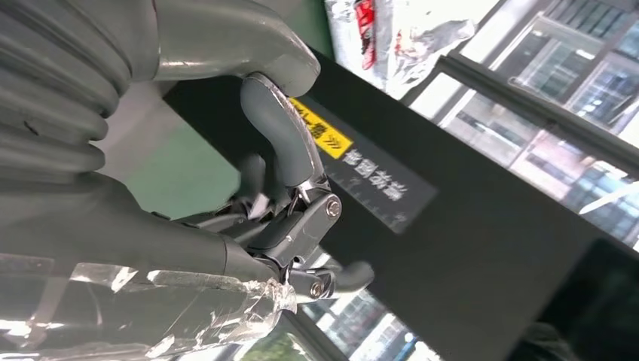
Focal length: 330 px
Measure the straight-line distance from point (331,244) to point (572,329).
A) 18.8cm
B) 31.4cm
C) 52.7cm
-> A)
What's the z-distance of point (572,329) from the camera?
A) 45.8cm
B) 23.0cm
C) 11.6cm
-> B)
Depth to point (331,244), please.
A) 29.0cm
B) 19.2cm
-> A)
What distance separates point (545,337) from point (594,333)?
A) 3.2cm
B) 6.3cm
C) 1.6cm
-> A)
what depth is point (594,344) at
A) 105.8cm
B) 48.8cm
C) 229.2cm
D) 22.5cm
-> D)
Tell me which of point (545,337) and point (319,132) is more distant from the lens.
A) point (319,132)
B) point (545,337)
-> A)
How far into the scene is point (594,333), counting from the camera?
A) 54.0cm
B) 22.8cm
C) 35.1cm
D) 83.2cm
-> B)
